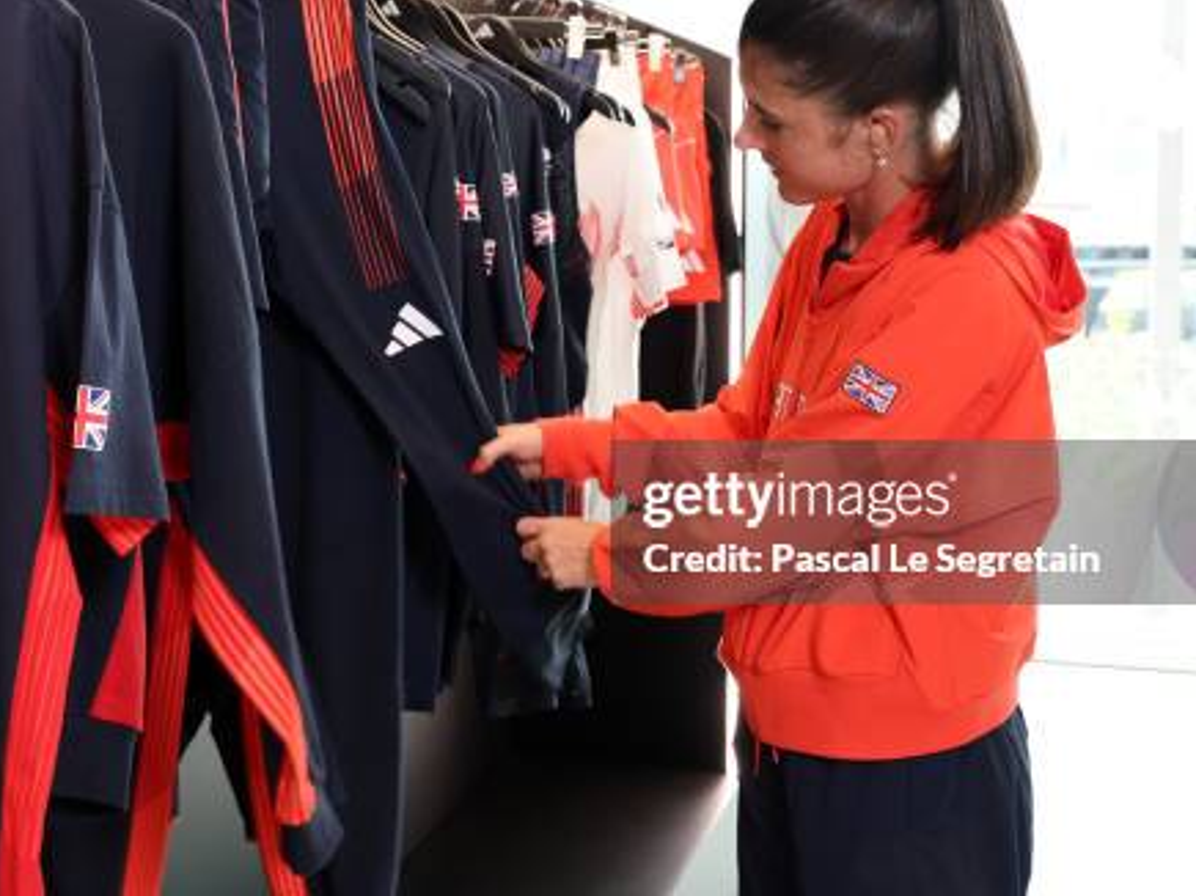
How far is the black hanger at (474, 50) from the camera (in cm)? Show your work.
Endpoints: (434, 22), (571, 109)
Real size ≈ 24.7 cm
Size in pixels = √((571 − 434)² + (109 − 22)²) = 162 px
Focal length ≈ 1400 px
Distance from the camera = focal length × real size / size in pixels = 1400 × 24.7 / 162 = 213.5 cm
